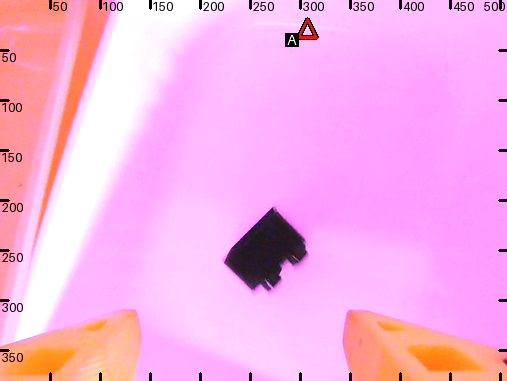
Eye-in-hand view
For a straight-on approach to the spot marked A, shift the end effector 3.5 centimeters to the right and 8.0 centimeters up.
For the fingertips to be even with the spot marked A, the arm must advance 12.5 centimeters.
